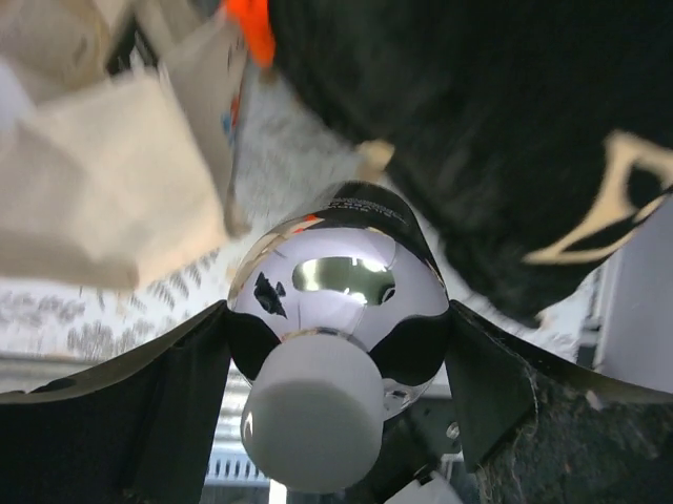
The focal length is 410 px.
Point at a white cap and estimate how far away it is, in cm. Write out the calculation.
Pixel: (311, 422)
Endpoints: (245, 407), (383, 419)
Span in pixels = sqrt((383 - 245)^2 + (419 - 407)^2) = 139 px
Physical span ≈ 2.9 cm
Depth = focal length * physical span / span in pixels = 410 * 2.9 / 139 = 8.6 cm
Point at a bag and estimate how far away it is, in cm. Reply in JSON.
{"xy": [110, 205], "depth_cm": 26.8}
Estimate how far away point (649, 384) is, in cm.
48.0
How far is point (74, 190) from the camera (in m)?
0.234
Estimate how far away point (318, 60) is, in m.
0.321
